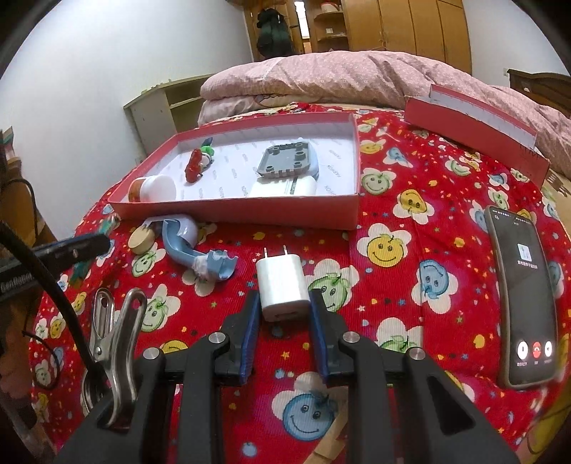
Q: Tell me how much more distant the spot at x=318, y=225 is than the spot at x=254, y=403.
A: 6.5 centimetres
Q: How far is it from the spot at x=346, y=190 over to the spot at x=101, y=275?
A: 26.3 centimetres
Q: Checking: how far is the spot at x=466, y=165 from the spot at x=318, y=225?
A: 21.6 centimetres
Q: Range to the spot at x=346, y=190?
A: 18.1 centimetres
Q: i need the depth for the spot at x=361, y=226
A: 15.8 centimetres
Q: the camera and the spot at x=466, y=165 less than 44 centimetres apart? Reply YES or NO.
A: YES
